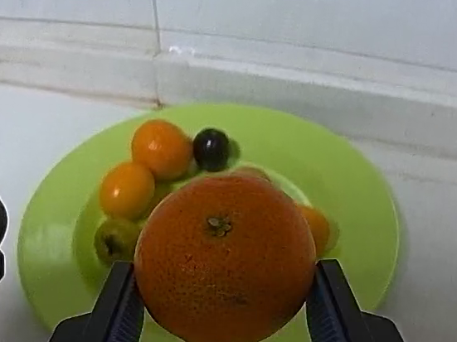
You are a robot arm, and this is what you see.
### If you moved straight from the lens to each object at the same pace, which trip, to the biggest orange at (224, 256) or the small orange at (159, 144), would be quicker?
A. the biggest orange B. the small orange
A

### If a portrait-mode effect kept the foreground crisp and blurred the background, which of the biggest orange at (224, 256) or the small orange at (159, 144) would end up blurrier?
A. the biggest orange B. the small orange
B

